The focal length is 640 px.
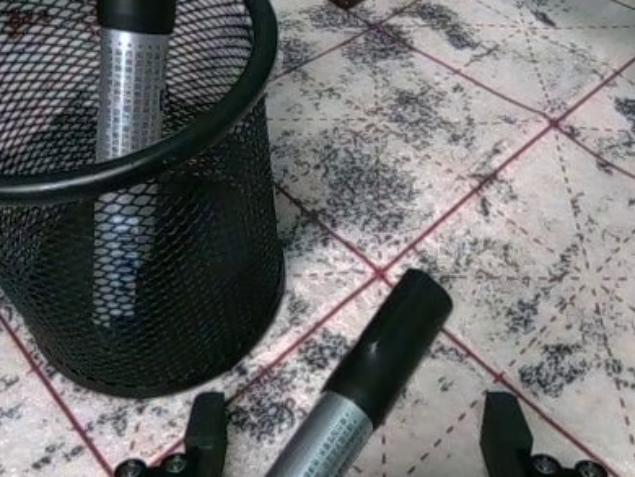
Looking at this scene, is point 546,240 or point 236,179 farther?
point 546,240

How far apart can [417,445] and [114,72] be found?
129 mm

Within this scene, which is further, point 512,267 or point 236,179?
point 512,267

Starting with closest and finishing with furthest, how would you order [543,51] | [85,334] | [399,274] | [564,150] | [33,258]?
[33,258]
[85,334]
[399,274]
[564,150]
[543,51]

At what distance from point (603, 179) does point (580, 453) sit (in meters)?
0.11

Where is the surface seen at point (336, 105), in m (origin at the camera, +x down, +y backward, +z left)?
(-0.056, -0.264, -0.008)

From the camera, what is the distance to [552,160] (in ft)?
0.80

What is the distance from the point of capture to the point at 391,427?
0.19m

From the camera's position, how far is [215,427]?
6.38 inches

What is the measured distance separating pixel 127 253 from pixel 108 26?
0.188 ft

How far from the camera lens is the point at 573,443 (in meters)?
0.18

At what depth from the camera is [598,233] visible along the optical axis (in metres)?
0.22

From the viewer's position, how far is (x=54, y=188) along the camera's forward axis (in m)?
0.11

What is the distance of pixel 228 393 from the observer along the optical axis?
19.3 cm

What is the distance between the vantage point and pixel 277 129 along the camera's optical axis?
0.840 ft

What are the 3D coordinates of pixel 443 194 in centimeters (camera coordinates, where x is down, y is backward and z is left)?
(-1.6, -23.5, -4.6)

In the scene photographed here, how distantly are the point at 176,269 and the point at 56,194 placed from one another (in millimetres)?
42

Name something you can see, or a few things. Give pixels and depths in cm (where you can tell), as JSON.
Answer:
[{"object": "marker", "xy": [378, 365], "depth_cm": 17.8}, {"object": "black mesh pen holder", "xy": [135, 290]}]
